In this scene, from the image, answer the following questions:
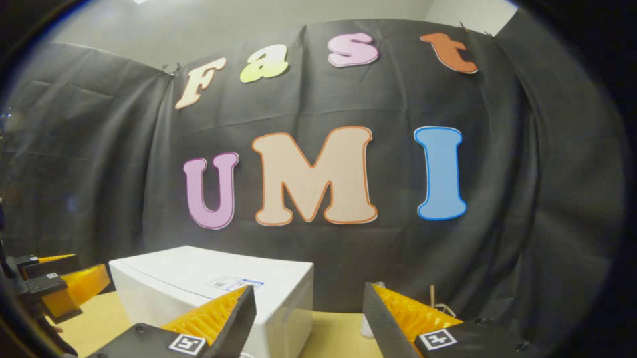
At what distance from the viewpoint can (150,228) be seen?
759 mm

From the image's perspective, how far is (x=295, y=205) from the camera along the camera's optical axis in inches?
23.67

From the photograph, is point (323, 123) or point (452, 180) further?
point (323, 123)

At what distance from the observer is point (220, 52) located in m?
0.839

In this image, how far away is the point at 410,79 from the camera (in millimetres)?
586

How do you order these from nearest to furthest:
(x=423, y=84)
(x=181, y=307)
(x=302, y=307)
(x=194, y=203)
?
(x=181, y=307), (x=302, y=307), (x=423, y=84), (x=194, y=203)

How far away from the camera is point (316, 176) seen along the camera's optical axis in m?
0.599

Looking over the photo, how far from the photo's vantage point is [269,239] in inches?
23.87

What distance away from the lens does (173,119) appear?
822mm

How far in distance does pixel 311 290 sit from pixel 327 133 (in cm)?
47.6

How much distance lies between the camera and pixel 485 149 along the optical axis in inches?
19.66

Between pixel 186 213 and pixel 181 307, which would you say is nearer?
pixel 181 307

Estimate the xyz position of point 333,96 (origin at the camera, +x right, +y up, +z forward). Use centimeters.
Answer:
(5.1, 29.8, 63.5)

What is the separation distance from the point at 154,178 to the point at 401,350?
1.093 m

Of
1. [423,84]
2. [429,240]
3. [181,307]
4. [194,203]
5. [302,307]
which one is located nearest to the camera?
[181,307]

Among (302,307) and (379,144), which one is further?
(379,144)

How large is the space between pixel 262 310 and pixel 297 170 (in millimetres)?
447

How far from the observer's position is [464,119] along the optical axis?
0.527m

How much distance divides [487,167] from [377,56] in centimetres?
55.1

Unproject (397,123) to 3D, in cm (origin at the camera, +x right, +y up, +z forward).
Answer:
(22.8, 18.4, 57.4)

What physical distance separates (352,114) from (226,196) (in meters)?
0.497

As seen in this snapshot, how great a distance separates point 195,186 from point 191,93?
54.2 centimetres

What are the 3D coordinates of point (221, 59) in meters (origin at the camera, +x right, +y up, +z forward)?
(-0.458, 0.691, 0.820)
